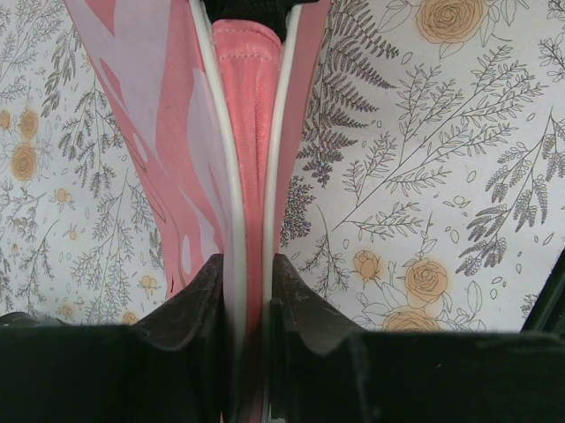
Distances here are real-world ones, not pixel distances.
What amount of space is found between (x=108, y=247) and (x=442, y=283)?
0.28 meters

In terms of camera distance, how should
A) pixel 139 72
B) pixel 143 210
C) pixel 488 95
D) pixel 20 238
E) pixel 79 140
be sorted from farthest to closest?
pixel 20 238 > pixel 79 140 > pixel 143 210 > pixel 488 95 > pixel 139 72

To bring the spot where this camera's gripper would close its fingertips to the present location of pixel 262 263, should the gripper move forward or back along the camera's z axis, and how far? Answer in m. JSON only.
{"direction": "back", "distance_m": 0.057}

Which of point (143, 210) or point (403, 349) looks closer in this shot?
point (403, 349)

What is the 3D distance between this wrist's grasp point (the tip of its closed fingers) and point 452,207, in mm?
163

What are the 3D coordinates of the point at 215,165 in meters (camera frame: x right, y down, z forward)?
(-0.016, -0.011, 0.092)

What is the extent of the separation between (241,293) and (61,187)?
350 millimetres

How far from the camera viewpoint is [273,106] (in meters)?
0.09

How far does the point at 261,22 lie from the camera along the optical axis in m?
0.09

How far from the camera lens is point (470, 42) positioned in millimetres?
248

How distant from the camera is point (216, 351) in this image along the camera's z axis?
9.2 centimetres

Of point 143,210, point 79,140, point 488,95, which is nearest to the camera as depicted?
point 488,95

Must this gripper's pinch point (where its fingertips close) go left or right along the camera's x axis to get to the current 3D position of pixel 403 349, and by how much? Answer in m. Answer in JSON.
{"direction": "right", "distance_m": 0.023}

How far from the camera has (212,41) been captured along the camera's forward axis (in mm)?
91

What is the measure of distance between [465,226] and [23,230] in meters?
0.42

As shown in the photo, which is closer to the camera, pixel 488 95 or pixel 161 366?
pixel 161 366

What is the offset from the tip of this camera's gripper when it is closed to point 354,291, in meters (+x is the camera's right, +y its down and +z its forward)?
(0.063, 0.037, 0.126)

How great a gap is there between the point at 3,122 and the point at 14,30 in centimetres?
9.8

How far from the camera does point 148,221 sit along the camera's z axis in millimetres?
331

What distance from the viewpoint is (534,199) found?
0.785 feet

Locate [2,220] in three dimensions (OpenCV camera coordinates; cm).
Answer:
(-30.9, 1.0, 39.5)

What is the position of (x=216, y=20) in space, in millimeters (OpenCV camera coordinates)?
(-16, -46, 91)

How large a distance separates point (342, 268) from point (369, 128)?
101 mm

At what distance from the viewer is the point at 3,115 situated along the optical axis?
391 mm

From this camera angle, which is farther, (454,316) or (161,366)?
(454,316)

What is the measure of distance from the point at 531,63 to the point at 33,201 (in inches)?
17.35

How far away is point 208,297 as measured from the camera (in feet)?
0.33
